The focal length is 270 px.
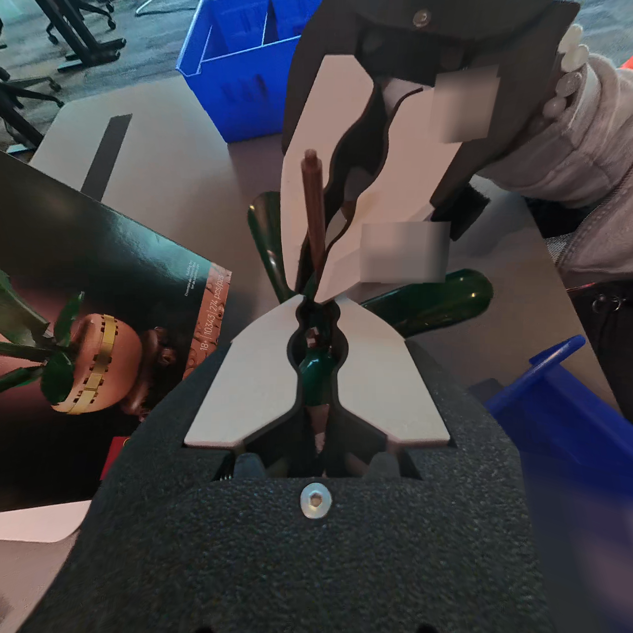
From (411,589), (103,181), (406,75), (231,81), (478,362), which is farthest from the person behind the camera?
(103,181)

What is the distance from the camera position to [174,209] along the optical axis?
0.373 meters

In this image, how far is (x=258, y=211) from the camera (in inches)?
5.80

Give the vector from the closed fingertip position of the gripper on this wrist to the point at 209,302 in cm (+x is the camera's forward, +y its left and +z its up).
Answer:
(10.0, 9.8, 0.4)

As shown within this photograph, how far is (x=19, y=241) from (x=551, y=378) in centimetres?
34.2

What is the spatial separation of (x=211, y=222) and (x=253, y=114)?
0.166 meters

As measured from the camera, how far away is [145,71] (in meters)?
2.029

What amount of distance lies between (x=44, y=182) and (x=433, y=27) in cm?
22.7

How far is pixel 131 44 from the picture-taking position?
2.249 meters

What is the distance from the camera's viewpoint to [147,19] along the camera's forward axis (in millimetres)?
2382

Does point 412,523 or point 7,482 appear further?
point 7,482

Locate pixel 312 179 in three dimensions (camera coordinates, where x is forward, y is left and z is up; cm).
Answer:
(7.0, 0.1, 3.6)

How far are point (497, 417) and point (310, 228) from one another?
8.76 inches

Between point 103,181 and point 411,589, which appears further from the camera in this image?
point 103,181

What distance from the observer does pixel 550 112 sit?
0.148 meters

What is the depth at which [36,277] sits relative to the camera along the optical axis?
0.516 ft

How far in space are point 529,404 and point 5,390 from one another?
1.116ft

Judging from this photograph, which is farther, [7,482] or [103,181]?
[103,181]

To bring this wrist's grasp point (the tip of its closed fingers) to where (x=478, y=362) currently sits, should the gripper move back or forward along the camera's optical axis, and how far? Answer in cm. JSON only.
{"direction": "forward", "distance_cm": 8.8}

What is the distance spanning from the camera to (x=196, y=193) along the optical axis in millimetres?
379

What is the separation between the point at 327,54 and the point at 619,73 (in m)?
0.211

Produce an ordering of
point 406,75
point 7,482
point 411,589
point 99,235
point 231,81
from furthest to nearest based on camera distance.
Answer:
point 231,81
point 99,235
point 7,482
point 406,75
point 411,589

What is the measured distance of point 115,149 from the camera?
1.501 feet

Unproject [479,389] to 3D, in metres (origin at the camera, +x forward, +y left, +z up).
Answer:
(0.224, -0.138, -0.062)

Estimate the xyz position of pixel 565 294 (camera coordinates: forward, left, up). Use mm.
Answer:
(241, -227, 20)

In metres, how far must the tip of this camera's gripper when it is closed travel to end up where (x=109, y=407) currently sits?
0.154

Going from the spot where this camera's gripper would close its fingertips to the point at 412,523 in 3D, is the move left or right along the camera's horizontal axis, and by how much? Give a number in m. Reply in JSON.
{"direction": "right", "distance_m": 0.017}
